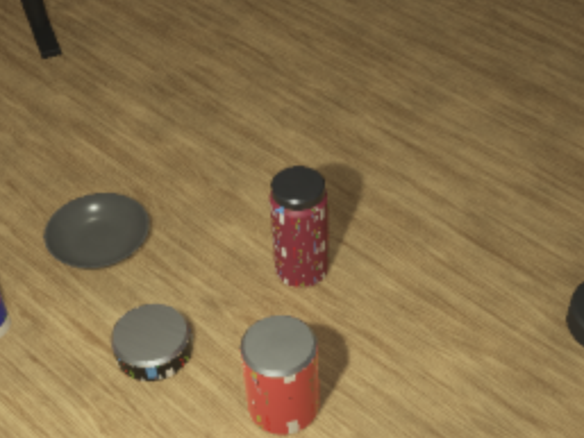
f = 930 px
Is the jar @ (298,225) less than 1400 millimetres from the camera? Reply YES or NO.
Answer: YES
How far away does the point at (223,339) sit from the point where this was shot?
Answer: Somewhere near 1027 millimetres.
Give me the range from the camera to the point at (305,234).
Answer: About 1005 millimetres from the camera.
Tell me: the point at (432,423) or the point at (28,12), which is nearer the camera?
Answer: Pretty sure it's the point at (432,423).
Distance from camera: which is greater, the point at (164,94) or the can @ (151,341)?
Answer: The point at (164,94) is deeper.
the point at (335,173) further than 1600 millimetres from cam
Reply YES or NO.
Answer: NO
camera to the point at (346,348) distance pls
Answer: Depth: 1012 millimetres.
